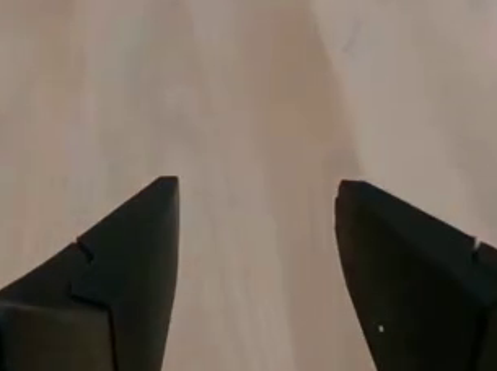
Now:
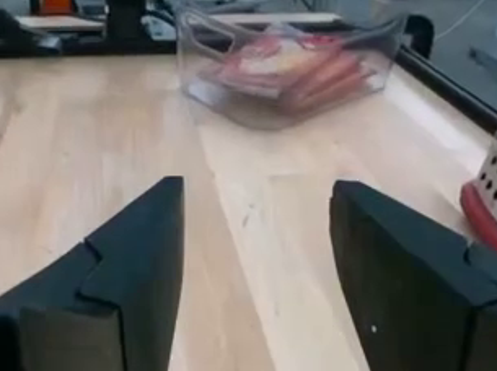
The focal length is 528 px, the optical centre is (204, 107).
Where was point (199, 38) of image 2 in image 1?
out of view
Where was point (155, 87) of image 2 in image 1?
out of view
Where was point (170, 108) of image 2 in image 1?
out of view
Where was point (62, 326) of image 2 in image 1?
on the gripper
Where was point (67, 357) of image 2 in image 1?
on the gripper
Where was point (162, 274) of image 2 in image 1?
on the gripper
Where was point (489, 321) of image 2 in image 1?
on the gripper
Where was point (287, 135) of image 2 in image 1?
out of view
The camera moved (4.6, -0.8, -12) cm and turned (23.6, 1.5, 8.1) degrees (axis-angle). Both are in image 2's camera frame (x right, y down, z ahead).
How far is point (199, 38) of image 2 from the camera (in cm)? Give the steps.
Match in image 1: out of view, so can't triangulate
Estimated depth ~ 55.9 cm
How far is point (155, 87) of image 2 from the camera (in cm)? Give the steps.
Match in image 1: out of view, so can't triangulate
Estimated depth ~ 63.0 cm
